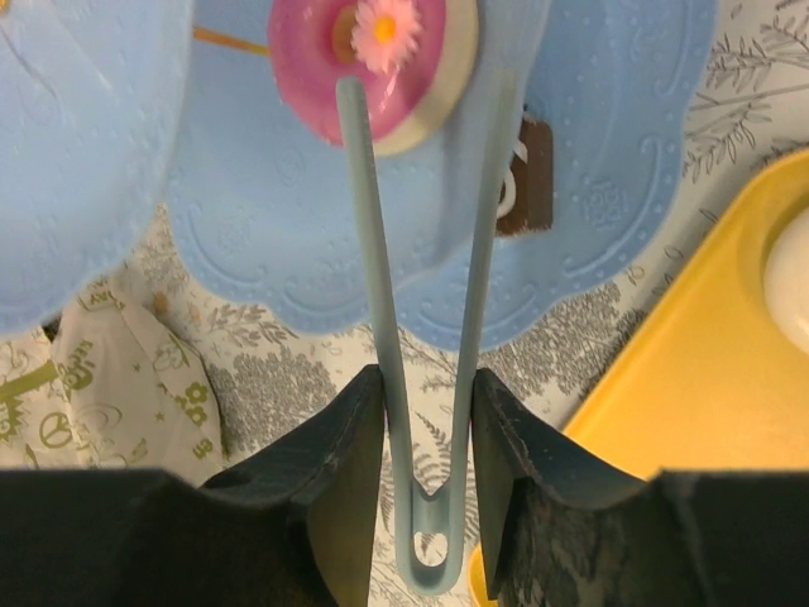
Where's the yellow tray at pixel x=714, y=398 relative to the claw, left or right?
right

Give the distance from the end effector fingertips to the pink doughnut at pixel x=412, y=94.
~8.0 cm

What's the approach distance from the fingertips to the yellow tray at pixel x=714, y=398?
~4.7 cm

